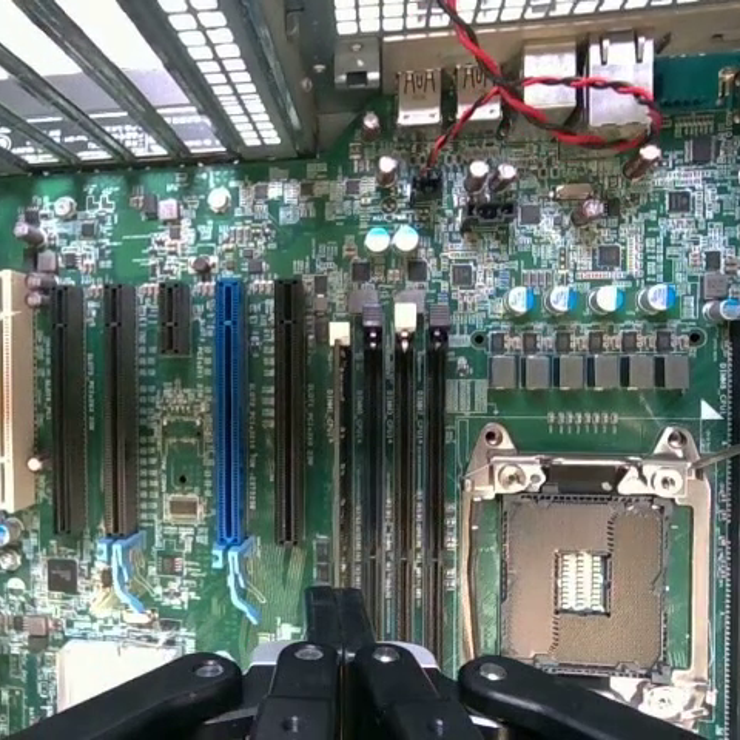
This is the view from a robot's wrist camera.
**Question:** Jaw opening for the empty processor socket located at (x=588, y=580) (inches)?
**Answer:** 1.9 in, roughly.

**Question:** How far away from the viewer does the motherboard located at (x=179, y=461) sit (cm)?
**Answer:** It's about 22.0 cm away.

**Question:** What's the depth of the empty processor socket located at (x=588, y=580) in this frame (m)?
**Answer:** Depth: 0.197 m.

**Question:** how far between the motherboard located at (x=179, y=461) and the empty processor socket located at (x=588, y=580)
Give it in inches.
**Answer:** About 5.7 in apart.

